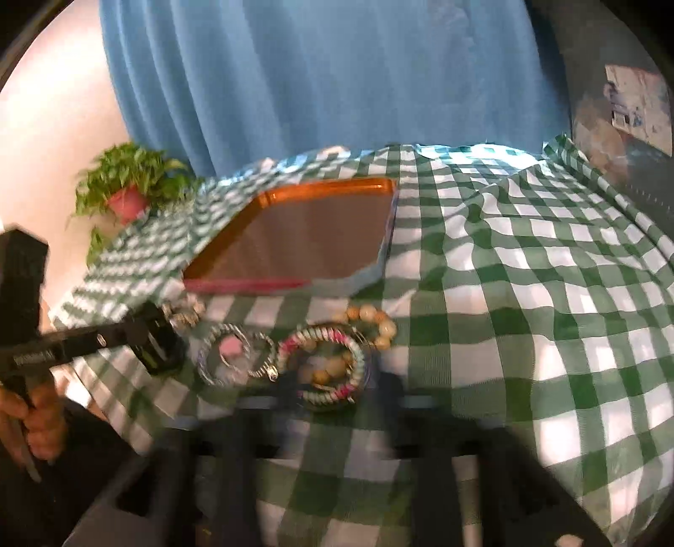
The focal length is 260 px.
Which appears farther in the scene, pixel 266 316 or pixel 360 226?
pixel 360 226

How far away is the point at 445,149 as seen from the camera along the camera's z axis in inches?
18.19

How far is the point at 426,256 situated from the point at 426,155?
0.34 m

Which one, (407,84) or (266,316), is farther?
(407,84)

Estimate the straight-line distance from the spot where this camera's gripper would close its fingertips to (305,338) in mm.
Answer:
53

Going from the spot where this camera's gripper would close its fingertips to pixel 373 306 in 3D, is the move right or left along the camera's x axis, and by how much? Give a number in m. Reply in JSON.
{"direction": "right", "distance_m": 0.027}

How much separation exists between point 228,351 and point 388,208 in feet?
0.85

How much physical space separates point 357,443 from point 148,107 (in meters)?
1.01

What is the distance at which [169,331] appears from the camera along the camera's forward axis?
175mm

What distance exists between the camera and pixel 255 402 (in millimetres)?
76

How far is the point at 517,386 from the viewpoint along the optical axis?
118 mm

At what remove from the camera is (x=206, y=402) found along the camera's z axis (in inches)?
6.48

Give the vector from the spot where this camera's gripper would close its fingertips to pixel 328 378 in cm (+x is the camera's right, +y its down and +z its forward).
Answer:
(-0.6, 2.2, 2.7)

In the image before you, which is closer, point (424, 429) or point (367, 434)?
point (424, 429)

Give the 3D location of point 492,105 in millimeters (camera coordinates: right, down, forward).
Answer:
(307, -354, 345)

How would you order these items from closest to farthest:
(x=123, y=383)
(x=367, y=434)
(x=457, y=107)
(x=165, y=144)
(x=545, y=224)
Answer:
(x=367, y=434)
(x=123, y=383)
(x=545, y=224)
(x=457, y=107)
(x=165, y=144)

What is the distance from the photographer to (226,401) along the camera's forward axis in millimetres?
164

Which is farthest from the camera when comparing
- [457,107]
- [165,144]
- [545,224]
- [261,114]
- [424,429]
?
[165,144]

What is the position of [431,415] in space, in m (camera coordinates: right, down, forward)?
(0.031, 0.042, 0.072)

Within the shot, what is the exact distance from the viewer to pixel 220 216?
452 mm

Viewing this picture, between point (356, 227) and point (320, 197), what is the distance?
140 millimetres

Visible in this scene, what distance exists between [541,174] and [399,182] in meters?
0.28

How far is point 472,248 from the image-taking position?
0.725ft

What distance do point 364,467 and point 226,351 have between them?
0.458ft

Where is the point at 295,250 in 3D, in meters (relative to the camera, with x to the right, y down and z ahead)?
(-0.047, -0.042, 0.300)

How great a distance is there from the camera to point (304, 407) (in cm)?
14.9

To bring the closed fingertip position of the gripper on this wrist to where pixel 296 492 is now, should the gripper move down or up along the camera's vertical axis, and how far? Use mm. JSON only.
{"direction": "down", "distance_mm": 78}
